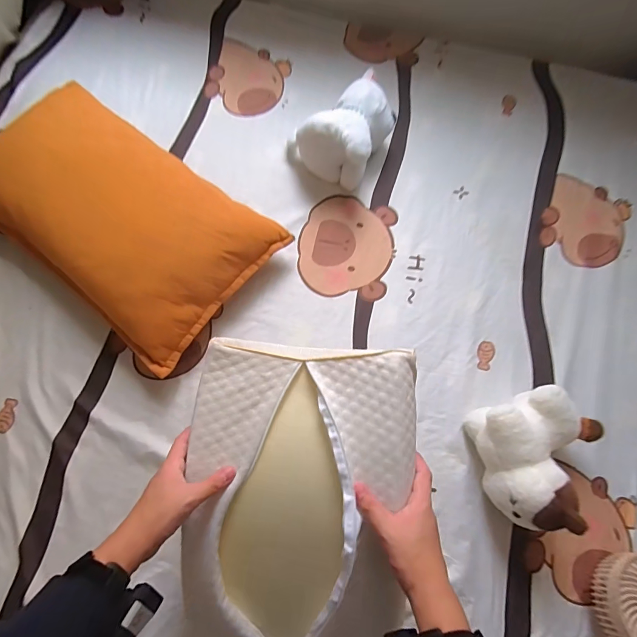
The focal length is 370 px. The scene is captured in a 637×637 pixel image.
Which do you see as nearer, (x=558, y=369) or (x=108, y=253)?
(x=108, y=253)

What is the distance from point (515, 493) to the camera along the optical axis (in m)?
0.536

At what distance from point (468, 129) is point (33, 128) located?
872mm

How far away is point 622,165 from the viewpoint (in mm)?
793

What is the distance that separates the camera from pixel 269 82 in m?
0.833

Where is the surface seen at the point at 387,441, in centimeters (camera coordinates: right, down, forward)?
(8.0, 14.3, 43.0)

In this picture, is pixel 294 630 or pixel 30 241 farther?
pixel 30 241

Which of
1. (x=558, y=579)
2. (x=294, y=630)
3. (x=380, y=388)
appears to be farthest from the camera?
(x=558, y=579)

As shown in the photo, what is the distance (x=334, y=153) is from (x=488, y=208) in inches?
13.41

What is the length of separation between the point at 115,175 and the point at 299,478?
0.594 metres

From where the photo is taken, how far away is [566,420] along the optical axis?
1.874ft

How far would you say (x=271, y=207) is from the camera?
752 mm

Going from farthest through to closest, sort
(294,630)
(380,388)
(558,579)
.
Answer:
(558,579) > (294,630) > (380,388)

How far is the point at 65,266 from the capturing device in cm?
61.7

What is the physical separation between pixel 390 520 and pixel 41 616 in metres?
0.321

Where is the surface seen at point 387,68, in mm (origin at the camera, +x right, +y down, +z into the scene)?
(159, -578, 850)

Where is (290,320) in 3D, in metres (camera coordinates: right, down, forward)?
(-0.054, 0.004, 0.700)

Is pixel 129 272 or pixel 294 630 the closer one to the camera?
pixel 294 630

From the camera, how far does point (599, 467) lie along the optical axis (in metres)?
0.631

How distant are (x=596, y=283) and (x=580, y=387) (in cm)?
21.5

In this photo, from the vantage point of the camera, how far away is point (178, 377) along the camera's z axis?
0.649 m

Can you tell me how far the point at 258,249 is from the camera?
0.667 meters

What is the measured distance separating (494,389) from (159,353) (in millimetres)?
592
